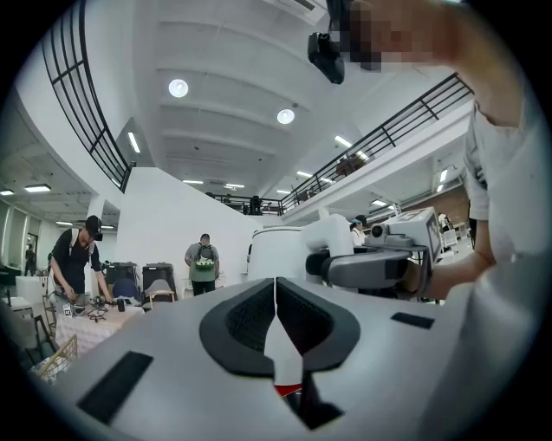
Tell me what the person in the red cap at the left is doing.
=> The cap is black; they're leaning over a table.
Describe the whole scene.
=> A fisheye view shows a bright, high-ceilinged indoor space with white walls and upper-level railings. A dark gripper is in the foreground, with a robot arm behind it and someone's arm at the right. In the background, one person leans over a cluttered table on the left and another stands near a white wall.
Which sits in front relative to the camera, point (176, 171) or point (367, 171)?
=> point (367, 171)
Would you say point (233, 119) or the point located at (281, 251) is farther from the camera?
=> point (233, 119)
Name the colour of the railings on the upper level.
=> The railings are black.
